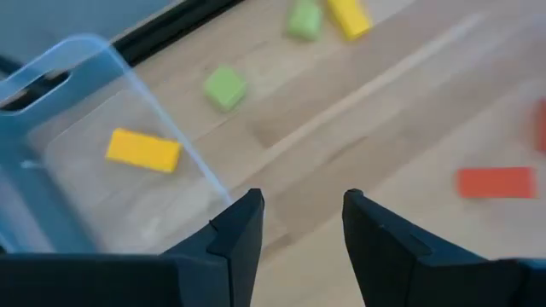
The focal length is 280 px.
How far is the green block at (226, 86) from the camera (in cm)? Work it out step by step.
Physical size ≈ 3.7 cm
Endpoints: (211, 102), (239, 74)
Apparent size = sqrt((239 - 211)^2 + (102 - 74)^2) = 40 px
Distance from the camera = focal length * physical size / apparent size = 280 * 3.7 / 40 = 25.9 cm
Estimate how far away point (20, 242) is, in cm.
22.6
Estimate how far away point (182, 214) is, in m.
0.267
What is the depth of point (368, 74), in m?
0.294
